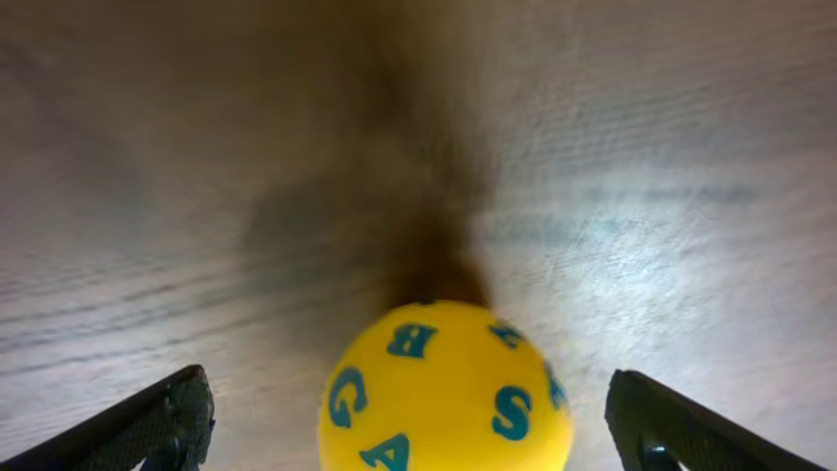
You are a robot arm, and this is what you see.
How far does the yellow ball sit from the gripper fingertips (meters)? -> roughly 0.009 metres
